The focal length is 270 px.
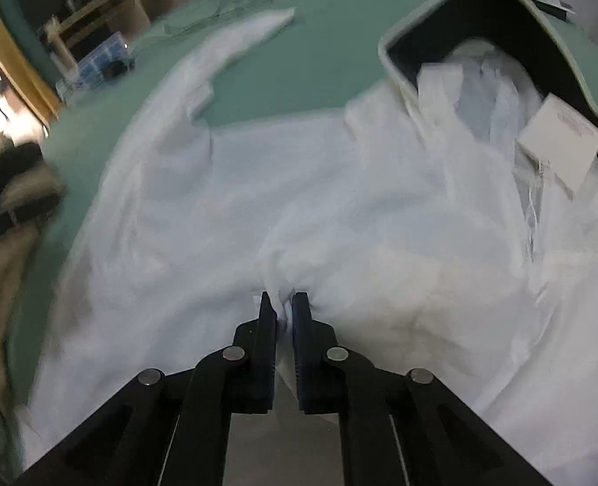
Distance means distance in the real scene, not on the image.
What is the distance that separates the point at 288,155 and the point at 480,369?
0.159m

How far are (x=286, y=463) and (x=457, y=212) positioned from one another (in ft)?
0.481

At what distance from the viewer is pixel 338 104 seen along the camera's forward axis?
18.3 centimetres

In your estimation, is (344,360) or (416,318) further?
(416,318)

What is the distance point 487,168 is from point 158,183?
0.709 feet

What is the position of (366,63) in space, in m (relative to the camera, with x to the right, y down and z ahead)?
(0.065, -0.164, 0.205)

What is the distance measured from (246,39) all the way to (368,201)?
0.288 metres

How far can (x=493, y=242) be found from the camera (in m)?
0.114

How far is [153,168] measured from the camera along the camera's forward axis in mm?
173

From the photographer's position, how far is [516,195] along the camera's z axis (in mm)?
121

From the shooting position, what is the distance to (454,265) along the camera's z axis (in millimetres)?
113

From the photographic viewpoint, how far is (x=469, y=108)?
155mm

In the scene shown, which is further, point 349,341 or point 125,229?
point 125,229

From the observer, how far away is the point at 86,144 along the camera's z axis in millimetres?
263

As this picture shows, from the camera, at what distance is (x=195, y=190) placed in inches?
6.49

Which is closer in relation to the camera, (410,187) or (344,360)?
(344,360)

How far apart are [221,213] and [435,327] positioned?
0.417 ft

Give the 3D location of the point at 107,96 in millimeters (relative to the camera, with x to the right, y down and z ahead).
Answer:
(-331, -253, 332)

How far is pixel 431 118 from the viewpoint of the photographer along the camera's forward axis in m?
0.153

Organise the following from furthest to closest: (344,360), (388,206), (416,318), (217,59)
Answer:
(217,59) > (388,206) > (416,318) > (344,360)

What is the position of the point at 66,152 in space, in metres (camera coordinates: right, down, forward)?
(-0.349, -0.134, 0.279)

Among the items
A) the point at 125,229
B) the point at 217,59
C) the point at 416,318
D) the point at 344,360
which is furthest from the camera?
the point at 217,59

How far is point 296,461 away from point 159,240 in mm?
143
